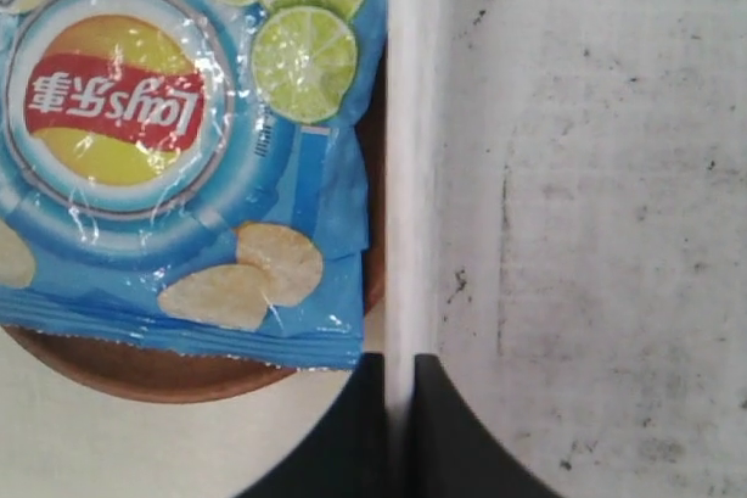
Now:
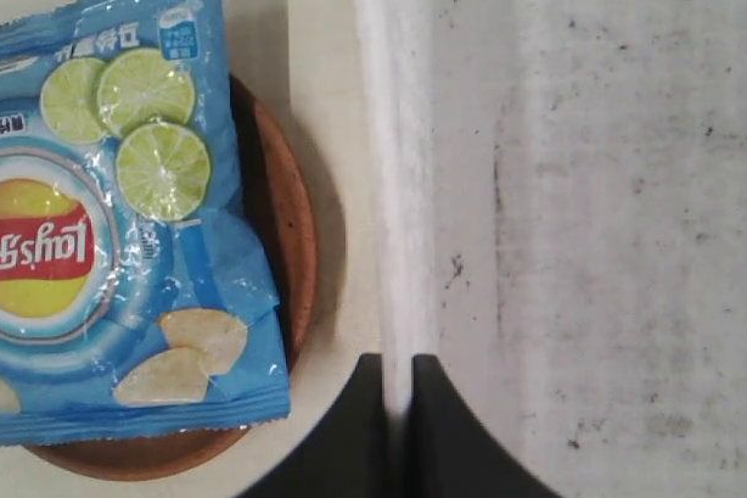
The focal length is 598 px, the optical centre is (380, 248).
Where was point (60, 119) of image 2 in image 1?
out of view
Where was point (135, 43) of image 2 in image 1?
out of view
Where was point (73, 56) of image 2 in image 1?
out of view
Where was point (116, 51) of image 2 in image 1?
out of view
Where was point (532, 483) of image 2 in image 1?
on the gripper
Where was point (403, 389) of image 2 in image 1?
moved
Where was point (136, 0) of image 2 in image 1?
out of view
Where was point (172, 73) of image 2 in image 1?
out of view
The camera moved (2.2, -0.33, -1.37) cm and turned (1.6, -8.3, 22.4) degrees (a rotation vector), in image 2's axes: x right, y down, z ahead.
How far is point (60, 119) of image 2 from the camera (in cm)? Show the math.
Match in image 1: out of view, so can't triangulate
Depth by eye ≈ 15.9 cm
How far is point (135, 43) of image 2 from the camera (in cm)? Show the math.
Match in image 1: out of view, so can't triangulate
Depth by eye ≈ 15.6 cm
